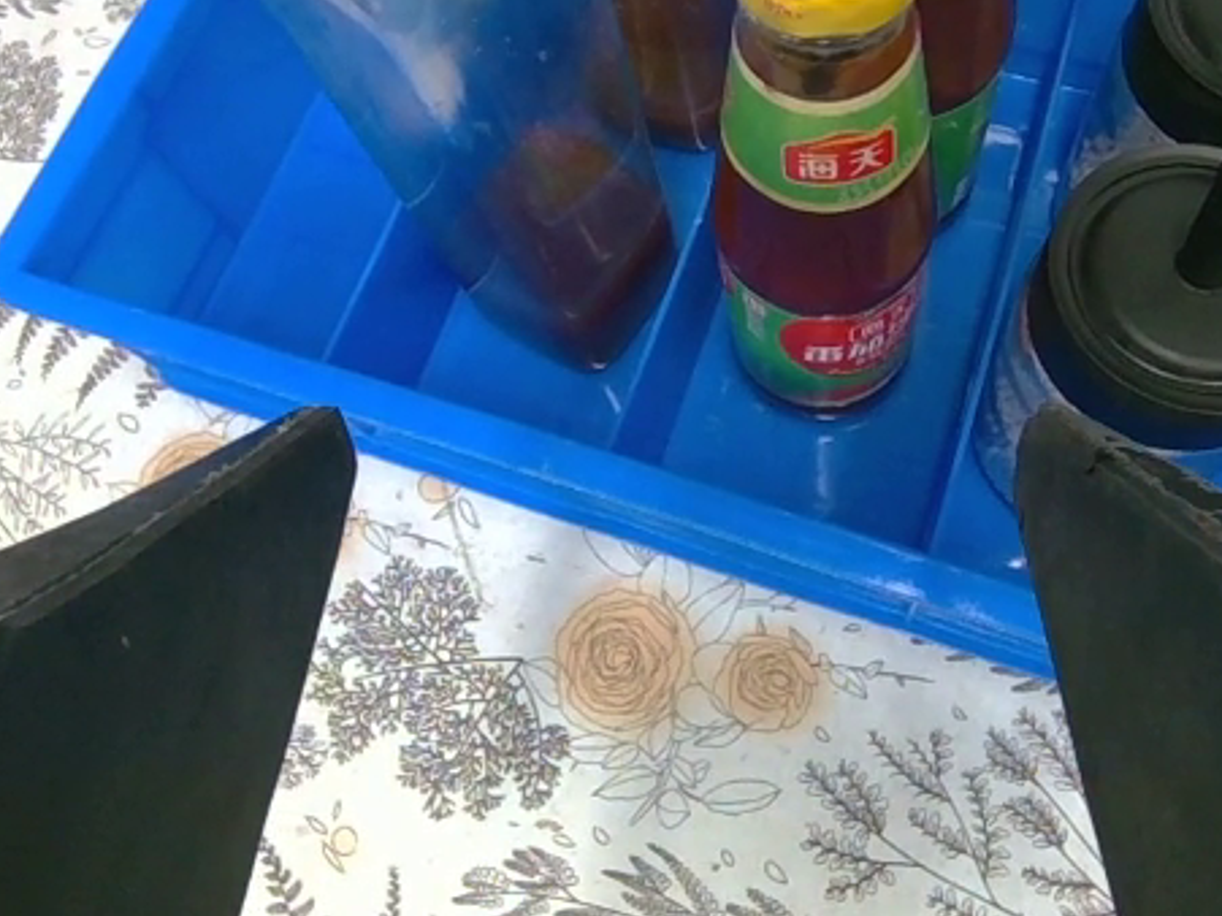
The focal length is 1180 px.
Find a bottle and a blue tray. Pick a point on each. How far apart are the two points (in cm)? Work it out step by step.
Bottle: pixel (819, 182), depth ≈ 22.7 cm
Blue tray: pixel (277, 291), depth ≈ 38.8 cm
Difference across the image ≈ 16.2 cm
Depth difference = 38.8 - 22.7 = 16.1 cm
Total distance = sqrt(difference across the image^2 + depth difference^2) = sqrt(16.2^2 + 16.1^2) = 22.8 cm
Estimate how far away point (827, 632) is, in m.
0.329
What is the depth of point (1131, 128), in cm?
28.7
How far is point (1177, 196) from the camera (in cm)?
24.5
